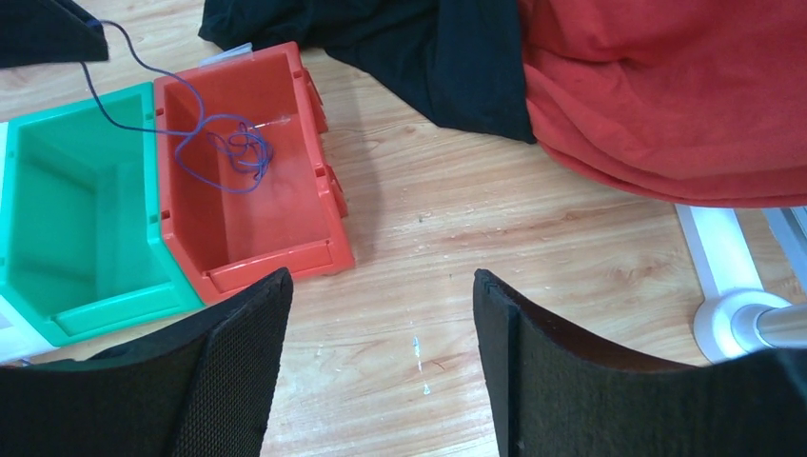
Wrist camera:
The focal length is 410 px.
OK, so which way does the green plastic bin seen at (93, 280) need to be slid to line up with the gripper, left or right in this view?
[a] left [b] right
[b] right
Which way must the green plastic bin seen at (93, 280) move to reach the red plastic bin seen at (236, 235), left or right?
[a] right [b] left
[a] right
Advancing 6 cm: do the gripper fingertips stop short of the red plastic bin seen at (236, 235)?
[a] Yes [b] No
[a] Yes
